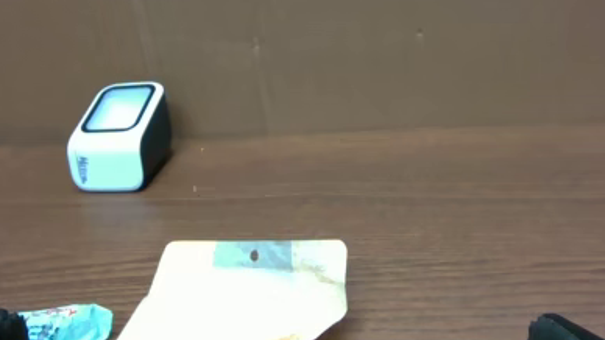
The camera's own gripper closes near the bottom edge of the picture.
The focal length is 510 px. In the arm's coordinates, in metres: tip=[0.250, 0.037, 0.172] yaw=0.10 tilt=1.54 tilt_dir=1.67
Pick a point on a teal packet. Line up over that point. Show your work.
Teal packet: pixel (66, 328)
Where the gripper would land: below the image
Gap right in the image ≈ -0.169 m
Gap up in the image ≈ 0.182 m
Image right, in the arm's axes = (cos(yaw), sin(yaw)) = (cos(0.10), sin(0.10)) = (0.995, 0.100)
Image up, in the arm's axes = (-sin(yaw), cos(yaw)) = (-0.100, 0.995)
Move = gap right × image right + gap up × image up = -0.169 × (0.995, 0.100) + 0.182 × (-0.100, 0.995) = (-0.186, 0.164) m
Target = tip + move = (0.250, 0.037) + (-0.186, 0.164) = (0.064, 0.201) m
Distance to move = √((-0.186)² + 0.164²) = 0.248 m
Lined up before the move (within 0.02 m)? 0.248 ≥ 0.02, so no
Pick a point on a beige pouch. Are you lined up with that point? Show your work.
Beige pouch: pixel (247, 297)
Where the gripper would land: below the image
Gap right in the image ≈ -0.047 m
Gap up in the image ≈ 0.199 m
Image right, in the arm's axes = (cos(yaw), sin(yaw)) = (cos(0.10), sin(0.10)) = (0.995, 0.100)
Image up, in the arm's axes = (-sin(yaw), cos(yaw)) = (-0.100, 0.995)
Move = gap right × image right + gap up × image up = -0.047 × (0.995, 0.100) + 0.199 × (-0.100, 0.995) = (-0.067, 0.193) m
Target = tip + move = (0.250, 0.037) + (-0.067, 0.193) = (0.183, 0.230) m
Distance to move = √((-0.067)² + 0.193²) = 0.204 m
Lined up (within 0.02 m)? 0.204 ≥ 0.02, so no
